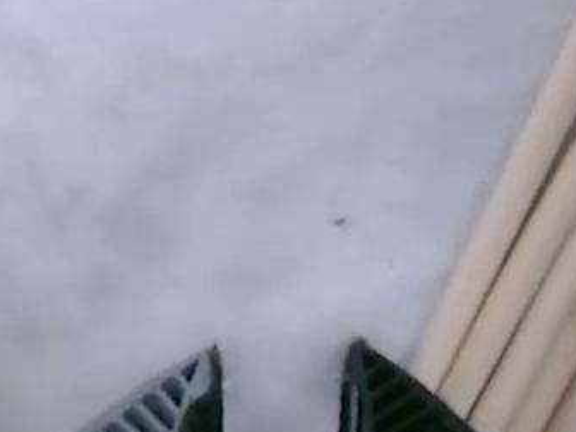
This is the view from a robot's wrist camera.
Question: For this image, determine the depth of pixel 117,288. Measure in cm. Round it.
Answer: About 13 centimetres.

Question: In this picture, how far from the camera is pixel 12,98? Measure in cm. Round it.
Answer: About 12 centimetres.

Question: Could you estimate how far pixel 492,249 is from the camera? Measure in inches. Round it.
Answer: About 5 inches.

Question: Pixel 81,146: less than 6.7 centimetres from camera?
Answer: No.

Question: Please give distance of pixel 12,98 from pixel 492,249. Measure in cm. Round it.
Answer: About 8 centimetres.

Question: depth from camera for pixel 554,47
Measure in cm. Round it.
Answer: About 11 centimetres.

